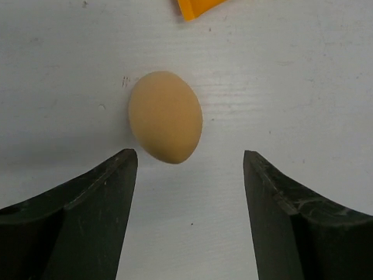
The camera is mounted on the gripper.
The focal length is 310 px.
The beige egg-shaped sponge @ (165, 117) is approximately 4 cm in width.
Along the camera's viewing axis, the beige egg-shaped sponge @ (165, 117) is 15 cm out.
